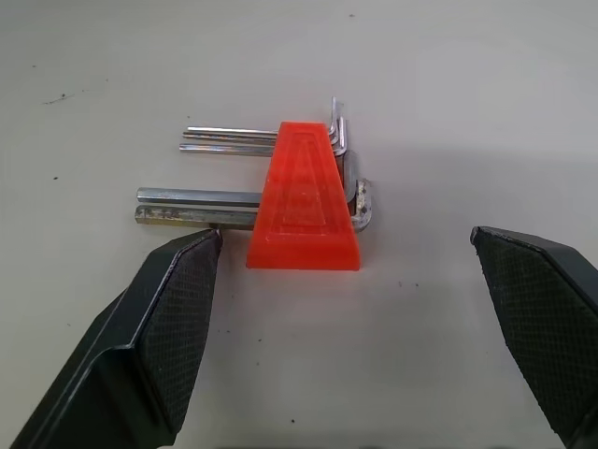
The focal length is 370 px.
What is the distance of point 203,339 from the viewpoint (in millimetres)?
82

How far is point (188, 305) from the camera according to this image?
0.076 meters

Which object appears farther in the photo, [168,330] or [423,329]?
[423,329]

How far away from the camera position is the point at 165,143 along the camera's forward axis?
125mm

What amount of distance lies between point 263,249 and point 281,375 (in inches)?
1.26

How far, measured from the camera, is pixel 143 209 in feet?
0.360

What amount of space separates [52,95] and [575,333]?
16.7 centimetres

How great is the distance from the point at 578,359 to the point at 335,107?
103mm

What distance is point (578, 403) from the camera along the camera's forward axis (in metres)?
0.063

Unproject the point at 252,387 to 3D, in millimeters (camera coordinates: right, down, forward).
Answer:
(-10, 40, 90)

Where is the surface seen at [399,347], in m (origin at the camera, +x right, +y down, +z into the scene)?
(0.028, 0.032, 0.097)

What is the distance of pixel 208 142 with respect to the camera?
12.6 centimetres

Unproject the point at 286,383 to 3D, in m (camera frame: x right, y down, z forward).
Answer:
(-0.002, 0.040, 0.092)

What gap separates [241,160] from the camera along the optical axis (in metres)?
0.125

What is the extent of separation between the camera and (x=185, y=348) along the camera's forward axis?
0.239 ft

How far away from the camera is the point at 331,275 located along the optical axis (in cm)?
10.8

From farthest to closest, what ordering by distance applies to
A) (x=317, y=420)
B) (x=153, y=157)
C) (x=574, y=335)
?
(x=153, y=157)
(x=317, y=420)
(x=574, y=335)

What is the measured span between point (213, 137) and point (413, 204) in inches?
2.77

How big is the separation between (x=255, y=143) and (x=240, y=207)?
25 millimetres

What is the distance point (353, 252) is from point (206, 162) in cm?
6.0

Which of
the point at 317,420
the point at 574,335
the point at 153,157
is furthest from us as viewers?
the point at 153,157

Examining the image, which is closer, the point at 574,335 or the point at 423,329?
the point at 574,335

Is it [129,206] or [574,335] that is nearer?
[574,335]
